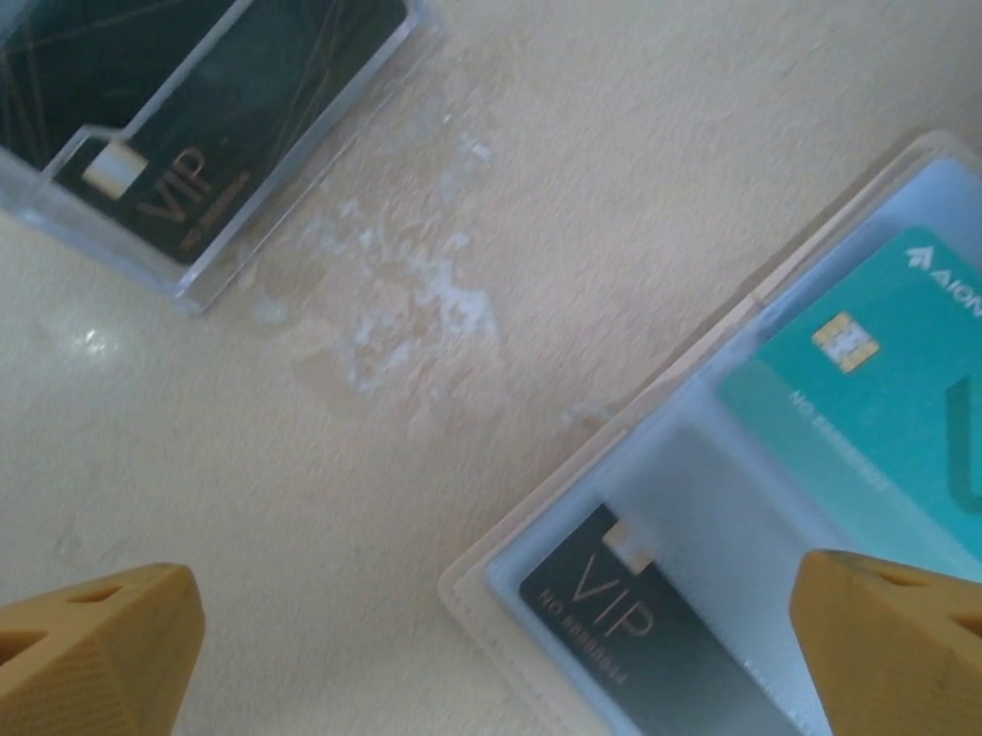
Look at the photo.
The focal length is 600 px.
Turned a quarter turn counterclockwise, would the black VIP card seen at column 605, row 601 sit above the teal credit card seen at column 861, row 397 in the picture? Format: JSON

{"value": "no"}

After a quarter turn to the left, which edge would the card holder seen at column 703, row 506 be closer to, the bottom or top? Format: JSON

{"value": "top"}

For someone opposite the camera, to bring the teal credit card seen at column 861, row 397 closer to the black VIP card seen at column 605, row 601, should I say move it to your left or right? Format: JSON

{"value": "right"}

